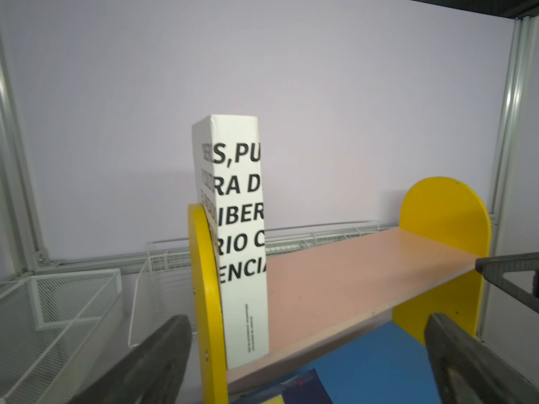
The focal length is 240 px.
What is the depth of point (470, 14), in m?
0.637
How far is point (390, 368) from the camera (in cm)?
53.6
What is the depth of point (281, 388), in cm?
42.6
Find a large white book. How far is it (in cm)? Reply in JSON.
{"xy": [226, 143], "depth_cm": 18.9}
